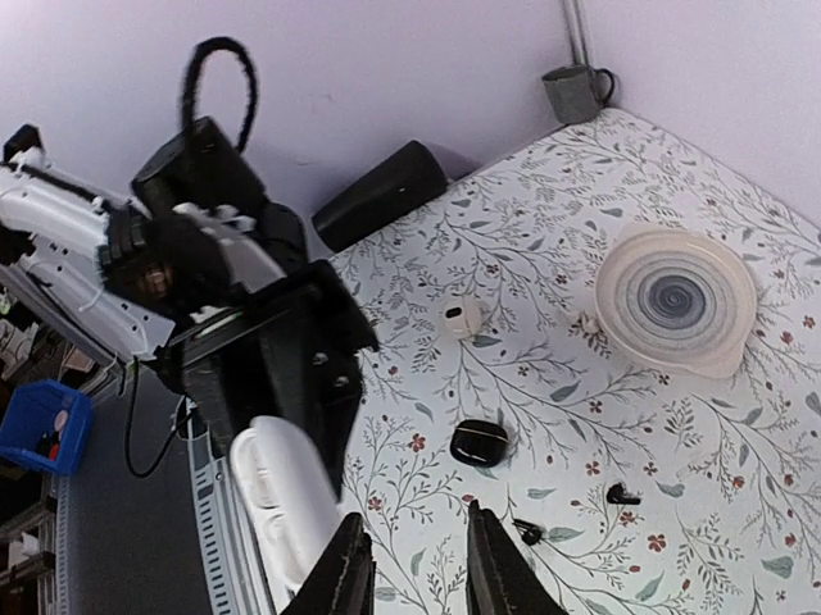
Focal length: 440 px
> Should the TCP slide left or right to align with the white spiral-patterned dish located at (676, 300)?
Right
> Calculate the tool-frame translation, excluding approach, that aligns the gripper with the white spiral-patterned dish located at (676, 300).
Right: 0.284 meters, down: 0.084 meters
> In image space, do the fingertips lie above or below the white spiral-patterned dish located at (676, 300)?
Below
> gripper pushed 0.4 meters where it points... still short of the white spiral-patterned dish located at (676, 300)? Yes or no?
No
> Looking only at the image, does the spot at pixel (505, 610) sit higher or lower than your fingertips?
Lower
